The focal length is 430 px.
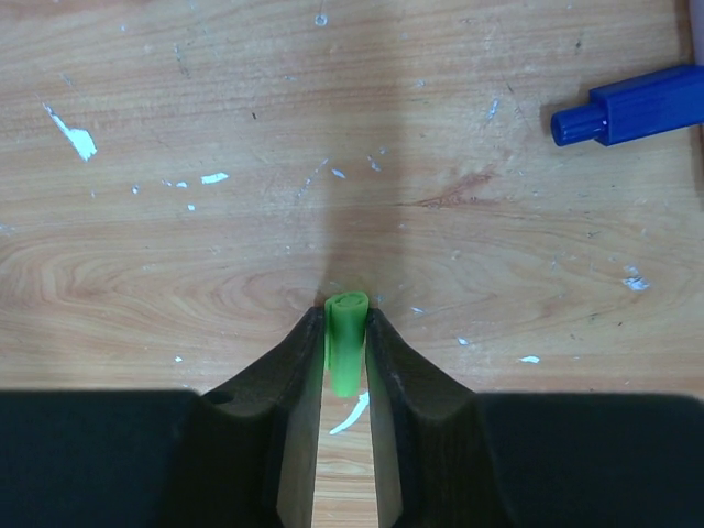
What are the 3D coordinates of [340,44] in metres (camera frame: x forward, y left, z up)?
(0.110, 0.002, 0.056)

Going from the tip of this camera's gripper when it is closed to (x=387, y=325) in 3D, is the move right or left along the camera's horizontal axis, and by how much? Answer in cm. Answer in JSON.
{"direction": "right", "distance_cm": 1.8}

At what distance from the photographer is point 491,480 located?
3.4 cm

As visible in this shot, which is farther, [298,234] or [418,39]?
[298,234]

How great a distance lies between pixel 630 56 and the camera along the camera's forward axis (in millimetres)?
106

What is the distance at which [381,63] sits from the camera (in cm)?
11.1

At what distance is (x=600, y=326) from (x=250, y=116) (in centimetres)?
13.2

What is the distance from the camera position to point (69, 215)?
14.0 cm

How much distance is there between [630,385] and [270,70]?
0.539ft

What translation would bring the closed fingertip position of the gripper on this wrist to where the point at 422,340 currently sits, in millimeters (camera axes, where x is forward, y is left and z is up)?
(5, -33, -9)

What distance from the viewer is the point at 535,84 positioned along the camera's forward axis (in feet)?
0.363

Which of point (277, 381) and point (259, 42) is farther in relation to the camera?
point (259, 42)

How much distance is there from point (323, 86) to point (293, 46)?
0.49 inches

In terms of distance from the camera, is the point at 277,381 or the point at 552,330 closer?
the point at 277,381

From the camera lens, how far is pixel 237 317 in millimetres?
155

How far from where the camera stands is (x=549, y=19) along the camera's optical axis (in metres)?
0.104

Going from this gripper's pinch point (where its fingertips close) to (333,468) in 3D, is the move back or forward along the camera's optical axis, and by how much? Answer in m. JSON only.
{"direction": "forward", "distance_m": 0.044}

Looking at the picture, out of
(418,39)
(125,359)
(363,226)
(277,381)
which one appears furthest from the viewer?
(125,359)

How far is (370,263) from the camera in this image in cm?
14.0

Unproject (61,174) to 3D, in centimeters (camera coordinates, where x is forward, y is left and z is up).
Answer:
(13.3, 9.1, 2.7)

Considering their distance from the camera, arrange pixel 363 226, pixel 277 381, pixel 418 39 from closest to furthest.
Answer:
pixel 277 381
pixel 418 39
pixel 363 226

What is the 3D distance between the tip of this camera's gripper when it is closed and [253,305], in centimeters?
2.8

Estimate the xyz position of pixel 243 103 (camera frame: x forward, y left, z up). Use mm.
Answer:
(119, 29, 44)

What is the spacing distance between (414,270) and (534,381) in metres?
0.067

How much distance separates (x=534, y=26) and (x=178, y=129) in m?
0.099

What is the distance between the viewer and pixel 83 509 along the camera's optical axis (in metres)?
0.029

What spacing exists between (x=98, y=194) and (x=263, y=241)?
54 millimetres
